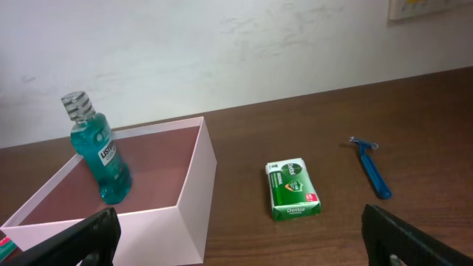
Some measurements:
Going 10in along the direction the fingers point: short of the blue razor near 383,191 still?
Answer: no
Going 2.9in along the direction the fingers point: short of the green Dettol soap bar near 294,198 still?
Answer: yes
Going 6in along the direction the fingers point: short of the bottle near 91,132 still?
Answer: yes
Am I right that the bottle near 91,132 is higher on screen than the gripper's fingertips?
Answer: yes
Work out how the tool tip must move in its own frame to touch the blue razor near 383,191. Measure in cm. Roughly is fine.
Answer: right by 18cm, down by 12cm, forward by 17cm
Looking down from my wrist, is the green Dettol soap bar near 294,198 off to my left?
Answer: no
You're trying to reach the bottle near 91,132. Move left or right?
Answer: left
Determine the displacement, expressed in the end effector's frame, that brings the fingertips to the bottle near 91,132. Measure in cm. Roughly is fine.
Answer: left by 20cm, down by 7cm, forward by 23cm
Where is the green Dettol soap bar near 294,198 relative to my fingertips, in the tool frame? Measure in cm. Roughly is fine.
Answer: right by 7cm, down by 12cm, forward by 16cm
